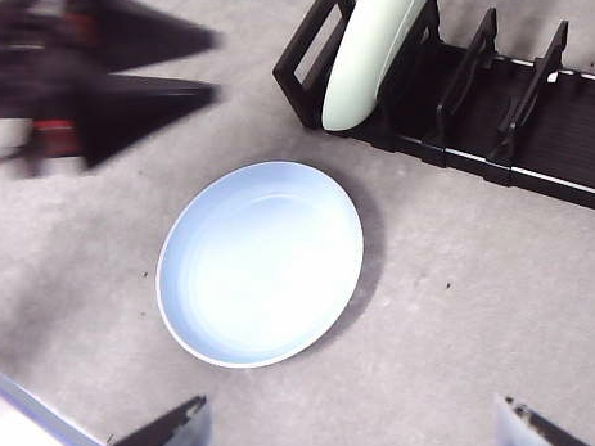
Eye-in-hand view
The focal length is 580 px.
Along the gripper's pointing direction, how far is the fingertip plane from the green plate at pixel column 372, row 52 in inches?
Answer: 13.4 inches
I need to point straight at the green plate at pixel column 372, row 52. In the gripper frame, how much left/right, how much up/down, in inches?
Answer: 0.3 inches to the right / 3.4 inches up
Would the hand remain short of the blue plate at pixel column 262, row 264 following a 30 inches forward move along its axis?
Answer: no
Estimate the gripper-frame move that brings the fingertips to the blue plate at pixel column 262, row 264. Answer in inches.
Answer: 3.7 inches to the left / 3.6 inches down / 15.7 inches forward
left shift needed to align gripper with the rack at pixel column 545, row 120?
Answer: no
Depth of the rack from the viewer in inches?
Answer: 19.7 inches
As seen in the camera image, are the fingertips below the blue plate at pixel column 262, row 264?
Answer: yes
